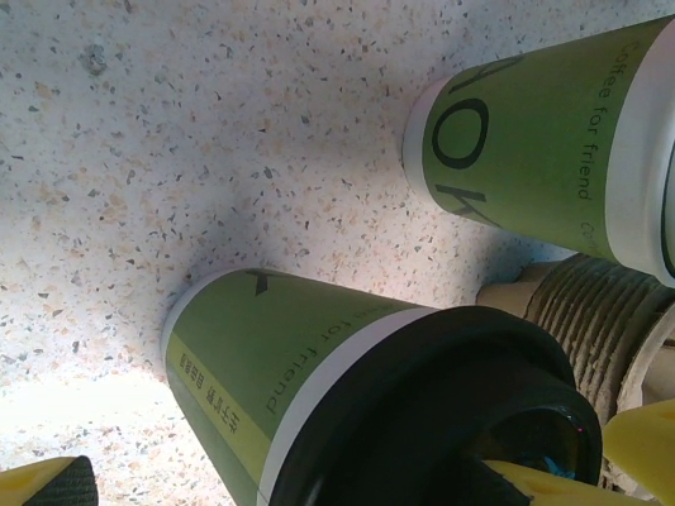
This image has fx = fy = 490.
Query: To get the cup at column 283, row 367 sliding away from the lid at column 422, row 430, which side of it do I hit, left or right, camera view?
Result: right
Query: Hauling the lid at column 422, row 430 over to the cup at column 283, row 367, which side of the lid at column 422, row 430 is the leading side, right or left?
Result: left
